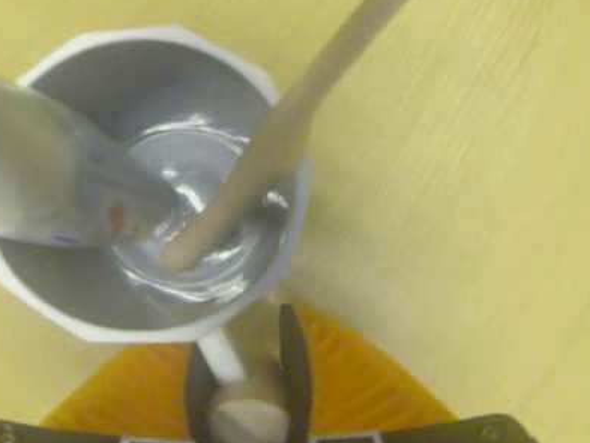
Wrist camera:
Between point column 542, row 250 and point column 404, row 394, the nearer to the camera turns out to be point column 404, row 394.
The distance from point column 404, row 394 to point column 15, row 332 is 169 mm.
Point column 584, row 47 is at a depth of 219 mm.
The nearer to the camera, of point column 15, row 332 and point column 403, row 26, is point column 15, row 332.
The picture puts point column 282, row 56 at a depth of 211 mm.
